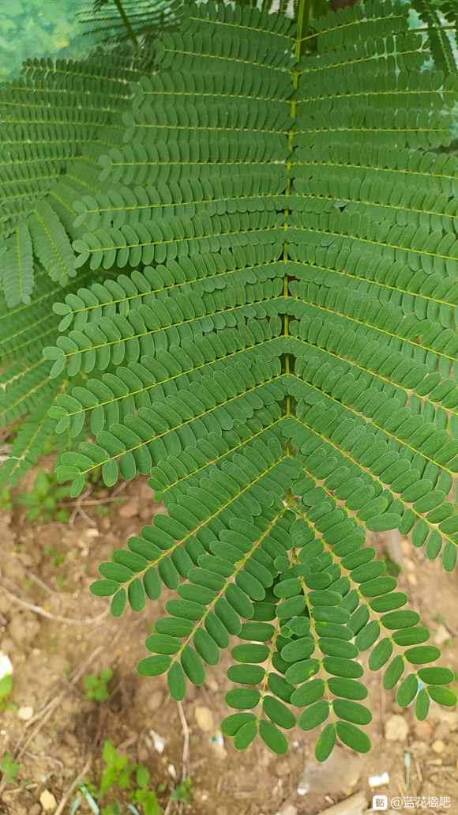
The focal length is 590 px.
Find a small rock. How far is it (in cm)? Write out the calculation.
Location: (331, 772)
Opposite edges: (298, 787), (362, 760)
Apparent size = √((362 - 298)² + (787 - 760)²) = 69 px
Real size ≈ 5.0 cm
Depth = focal length × real size / apparent size = 590 × 5.0 / 69 = 42.8 cm
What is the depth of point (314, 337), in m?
0.26
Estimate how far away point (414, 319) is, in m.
0.25
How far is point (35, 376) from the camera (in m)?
0.36
